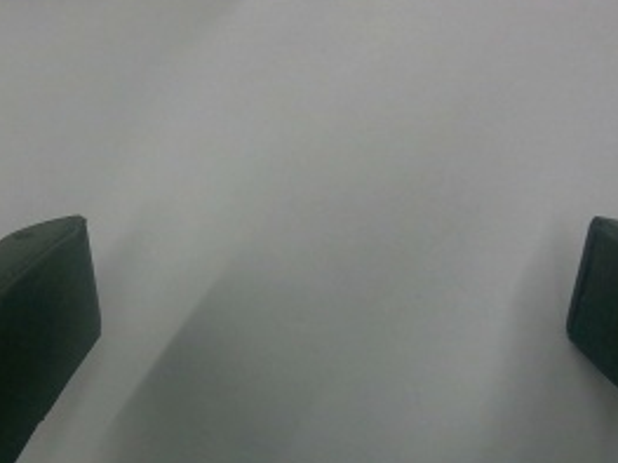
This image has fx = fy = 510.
What depth would a depth sensor at the camera report for the surface at (489, 52) in inches? -> Around 5.3 in.
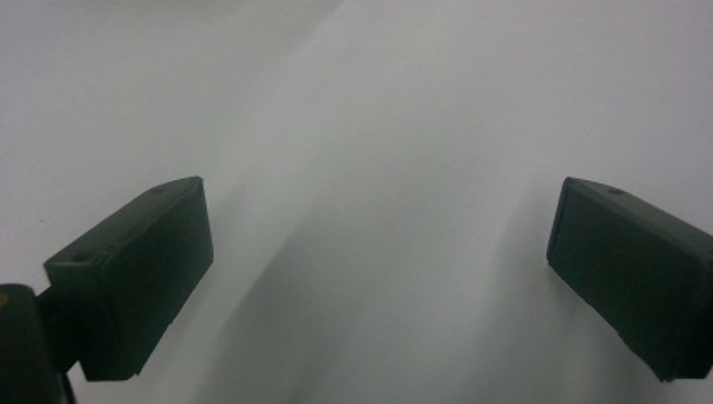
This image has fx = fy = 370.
What depth would a depth sensor at the camera report for the surface at (468, 329) in inches? -> Around 3.9 in.
